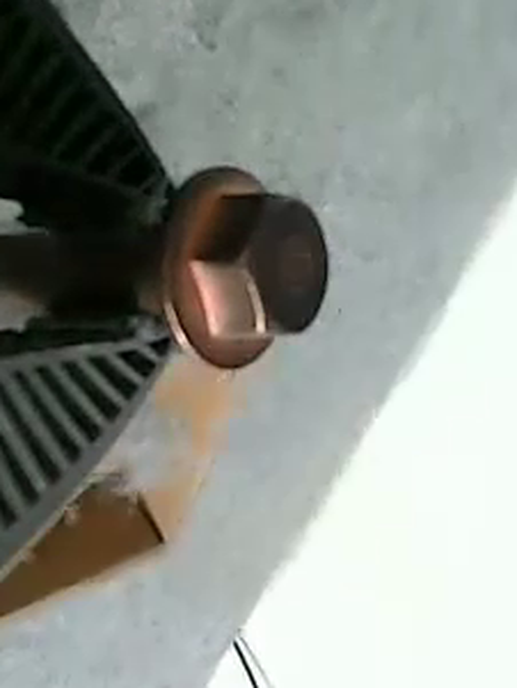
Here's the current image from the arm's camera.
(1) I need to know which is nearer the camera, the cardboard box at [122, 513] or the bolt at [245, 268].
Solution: the bolt
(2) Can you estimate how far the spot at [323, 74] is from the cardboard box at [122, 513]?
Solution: 220mm
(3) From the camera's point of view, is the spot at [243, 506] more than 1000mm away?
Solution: no
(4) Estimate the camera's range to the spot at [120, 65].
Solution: 301mm
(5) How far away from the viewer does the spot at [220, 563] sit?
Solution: 637mm
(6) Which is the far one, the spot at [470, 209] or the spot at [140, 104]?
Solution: the spot at [470, 209]
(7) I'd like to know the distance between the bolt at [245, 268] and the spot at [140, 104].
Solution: 215mm
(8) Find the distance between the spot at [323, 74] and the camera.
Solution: 358mm
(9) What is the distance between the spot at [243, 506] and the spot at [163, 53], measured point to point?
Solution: 340mm
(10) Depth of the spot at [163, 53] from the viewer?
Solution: 308mm
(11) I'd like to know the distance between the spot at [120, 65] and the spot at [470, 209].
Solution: 243mm
